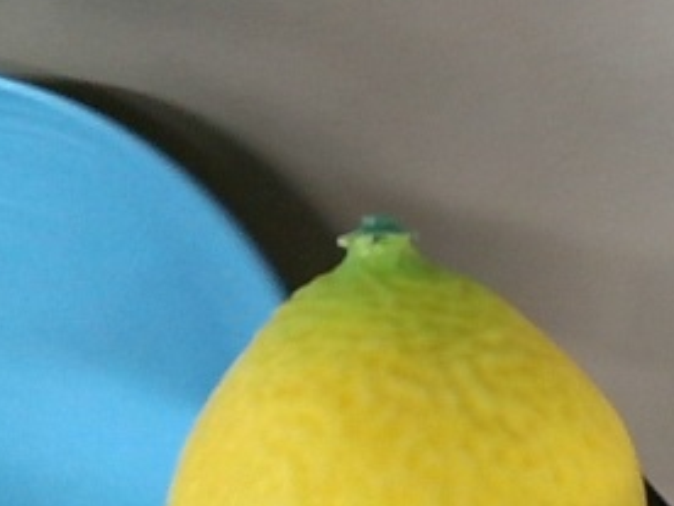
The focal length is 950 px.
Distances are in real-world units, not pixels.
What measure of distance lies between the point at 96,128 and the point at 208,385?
0.074 m

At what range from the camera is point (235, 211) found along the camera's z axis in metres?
0.257

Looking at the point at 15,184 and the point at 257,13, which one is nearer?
the point at 257,13

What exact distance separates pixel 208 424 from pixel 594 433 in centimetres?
4.4

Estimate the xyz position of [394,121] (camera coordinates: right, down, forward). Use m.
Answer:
(0.015, -0.033, 0.239)

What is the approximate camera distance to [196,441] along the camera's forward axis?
11.6 cm

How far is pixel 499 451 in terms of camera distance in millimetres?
99

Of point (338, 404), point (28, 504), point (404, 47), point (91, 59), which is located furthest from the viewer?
point (28, 504)

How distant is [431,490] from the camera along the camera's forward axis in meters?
0.096

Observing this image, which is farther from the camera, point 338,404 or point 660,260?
point 660,260

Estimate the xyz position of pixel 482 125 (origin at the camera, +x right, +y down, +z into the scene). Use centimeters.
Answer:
(3.6, -3.2, 23.4)

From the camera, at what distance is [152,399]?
271mm

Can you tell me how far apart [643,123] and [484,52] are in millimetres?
43

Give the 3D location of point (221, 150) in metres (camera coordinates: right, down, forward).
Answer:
(-0.029, -0.027, 0.252)

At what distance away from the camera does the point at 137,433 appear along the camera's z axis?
27.5 centimetres

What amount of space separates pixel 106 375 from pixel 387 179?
94 mm

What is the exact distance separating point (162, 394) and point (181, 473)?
0.512ft

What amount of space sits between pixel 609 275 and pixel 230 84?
0.356 ft

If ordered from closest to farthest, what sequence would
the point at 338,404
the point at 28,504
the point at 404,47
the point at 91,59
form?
the point at 338,404, the point at 404,47, the point at 91,59, the point at 28,504

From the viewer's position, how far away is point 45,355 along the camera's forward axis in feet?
0.907

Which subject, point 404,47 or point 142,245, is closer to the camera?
point 404,47

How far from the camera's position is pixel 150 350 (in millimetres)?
267

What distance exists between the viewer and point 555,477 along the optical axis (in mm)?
100
